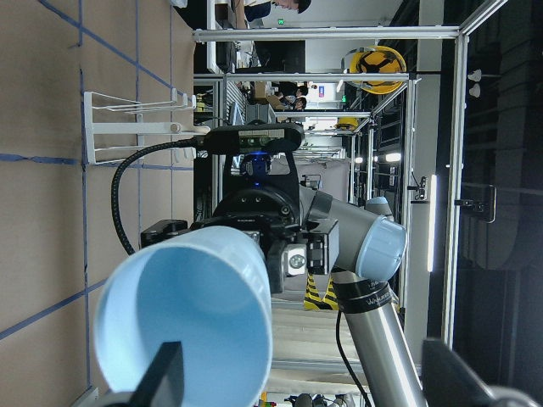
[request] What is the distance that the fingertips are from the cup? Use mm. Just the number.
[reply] 85
